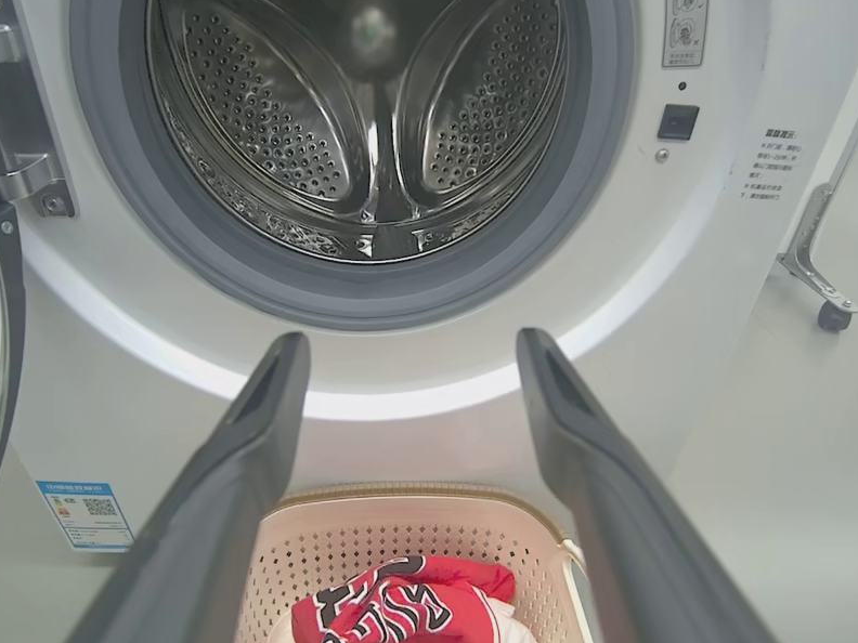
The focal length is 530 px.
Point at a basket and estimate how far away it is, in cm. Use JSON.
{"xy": [338, 529], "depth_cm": 42.6}
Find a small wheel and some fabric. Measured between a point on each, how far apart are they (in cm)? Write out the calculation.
Small wheel: at (833, 318), depth ≈ 89.2 cm
Fabric: at (415, 607), depth ≈ 31.2 cm
Offset across the image ≈ 75.5 cm
Depth offset = 89.2 − 31.2 = 58.0 cm
Distance = √(offset across the image² + depth offset²) = √(75.5² + 58.0²) = 95.2 cm
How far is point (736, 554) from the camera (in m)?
0.533
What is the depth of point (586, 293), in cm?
35.7
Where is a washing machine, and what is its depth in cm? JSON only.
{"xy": [73, 102], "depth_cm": 28.5}
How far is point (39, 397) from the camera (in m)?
0.366
